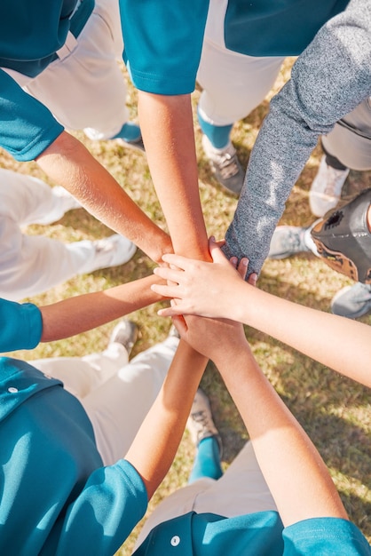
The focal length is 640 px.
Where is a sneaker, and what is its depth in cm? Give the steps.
Pixel: (201, 420)
Opposite edges: (197, 390), (220, 451)
Apparent size = √((220 - 197)² + (451 - 390)²) = 65 px
Physical size ≈ 22.5 cm
Depth = focal length · physical size / apparent size = 640 · 22.5 / 65 = 221.5 cm
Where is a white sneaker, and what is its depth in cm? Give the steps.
Pixel: (327, 188)
Opposite edges: (317, 215), (334, 168)
Apparent size = √((334 - 317)² + (215 - 168)²) = 50 px
Physical size ≈ 16.8 cm
Depth = focal length · physical size / apparent size = 640 · 16.8 / 50 = 215.0 cm
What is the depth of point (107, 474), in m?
1.401
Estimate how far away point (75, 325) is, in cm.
158.9
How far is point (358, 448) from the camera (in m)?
2.128
